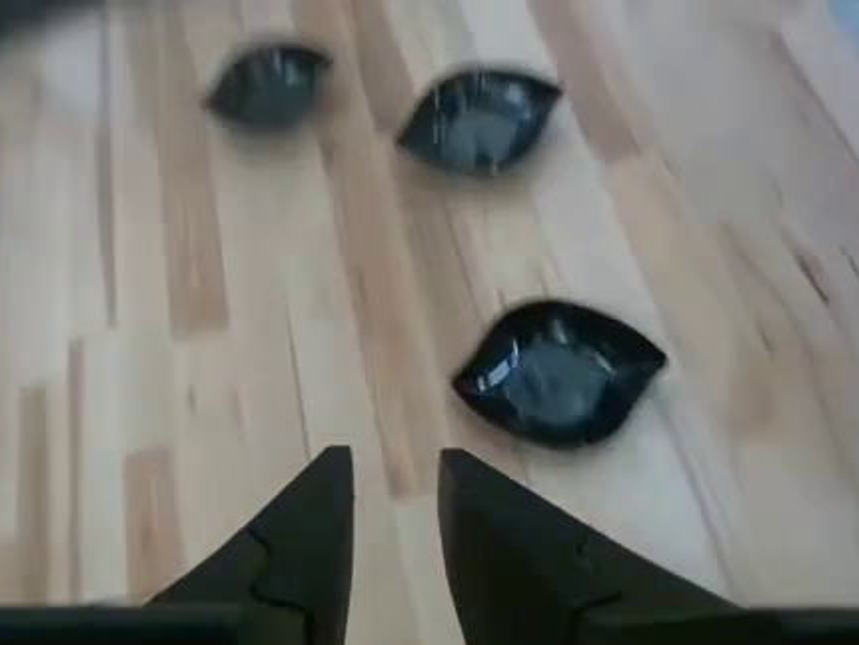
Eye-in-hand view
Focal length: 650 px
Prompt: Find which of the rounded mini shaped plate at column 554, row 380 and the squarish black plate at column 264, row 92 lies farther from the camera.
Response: The squarish black plate

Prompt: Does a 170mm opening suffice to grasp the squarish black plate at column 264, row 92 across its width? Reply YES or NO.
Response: YES

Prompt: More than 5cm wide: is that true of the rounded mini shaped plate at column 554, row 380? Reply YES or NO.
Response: YES

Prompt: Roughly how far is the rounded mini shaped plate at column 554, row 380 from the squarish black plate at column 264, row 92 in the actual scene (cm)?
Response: About 30.5cm

